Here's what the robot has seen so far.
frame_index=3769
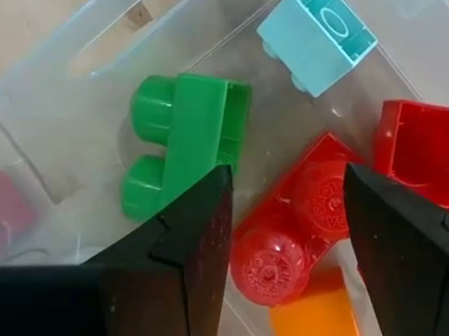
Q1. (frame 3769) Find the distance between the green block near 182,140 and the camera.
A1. 13.7 cm.

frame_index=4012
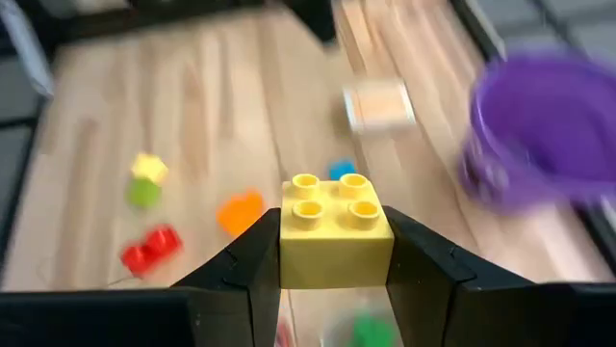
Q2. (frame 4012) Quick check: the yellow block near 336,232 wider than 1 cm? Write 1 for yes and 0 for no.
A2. 1

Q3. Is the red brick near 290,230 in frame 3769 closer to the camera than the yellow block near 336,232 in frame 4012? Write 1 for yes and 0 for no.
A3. 0

